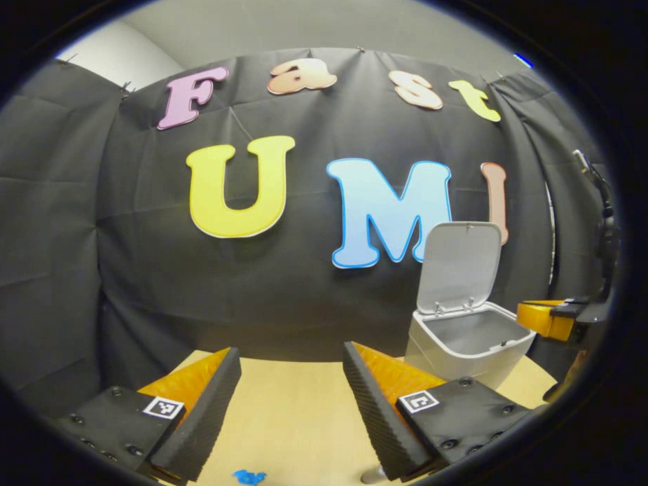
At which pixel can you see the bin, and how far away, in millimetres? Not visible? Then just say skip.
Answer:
[447, 356], 249 mm
